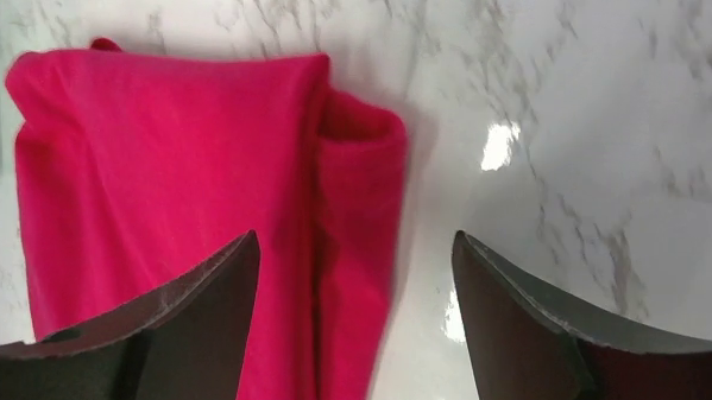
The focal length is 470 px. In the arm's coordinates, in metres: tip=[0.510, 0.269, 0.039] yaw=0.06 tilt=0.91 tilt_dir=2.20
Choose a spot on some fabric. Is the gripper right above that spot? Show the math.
Fabric: at (151, 159)
Going straight down, the gripper lands at: (385, 234)
Gap right in the image ~ -0.115 m
Gap up in the image ~ 0.023 m
Image right, in the arm's axes = (cos(yaw), sin(yaw)) = (cos(0.06), sin(0.06)) = (0.998, 0.060)
Image up, in the arm's axes = (-sin(yaw), cos(yaw)) = (-0.060, 0.998)
Move = gap right * image right + gap up * image up = -0.115 * (0.998, 0.060) + 0.023 * (-0.060, 0.998) = (-0.116, 0.016) m
Target = tip + move = (0.510, 0.269) + (-0.116, 0.016) = (0.394, 0.285) m
Length of the move = sqrt((-0.116)**2 + 0.016**2) = 0.117 m
Lined up (within 0.02 m)? 0.117 >= 0.02, so no
